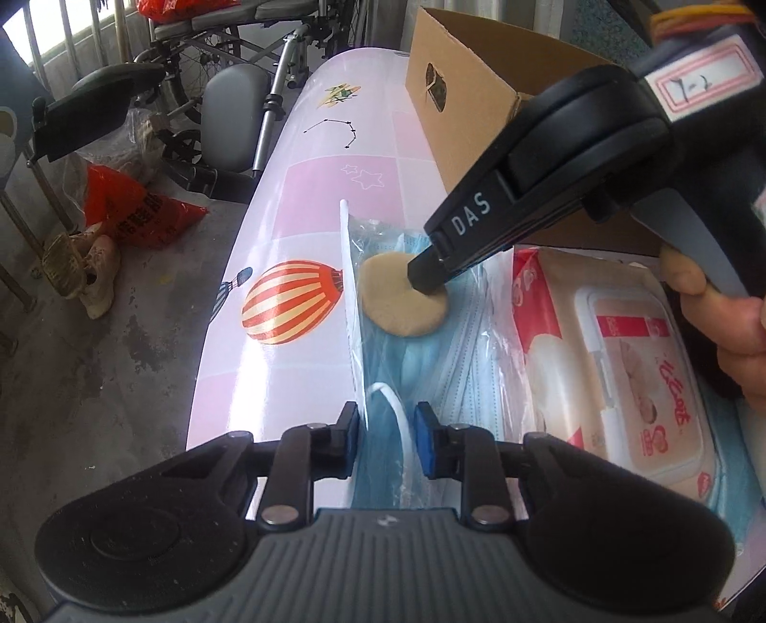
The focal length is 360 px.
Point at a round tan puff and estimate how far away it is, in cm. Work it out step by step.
Pixel: (388, 301)
Opposite edges: (364, 259), (433, 331)
Size in pixels = √((433 − 364)² + (331 − 259)²) = 100 px
Real size ≈ 5.2 cm
Distance from the camera = focal length × real size / size in pixels = 360 × 5.2 / 100 = 18.7 cm
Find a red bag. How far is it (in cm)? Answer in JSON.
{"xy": [139, 206], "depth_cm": 70.7}
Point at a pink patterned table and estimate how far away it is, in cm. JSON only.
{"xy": [311, 201], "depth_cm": 26.6}
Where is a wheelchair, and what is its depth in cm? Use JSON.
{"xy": [215, 96], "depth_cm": 55.1}
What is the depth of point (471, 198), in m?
0.10
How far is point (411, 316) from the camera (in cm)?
17.2
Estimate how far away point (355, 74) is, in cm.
40.5
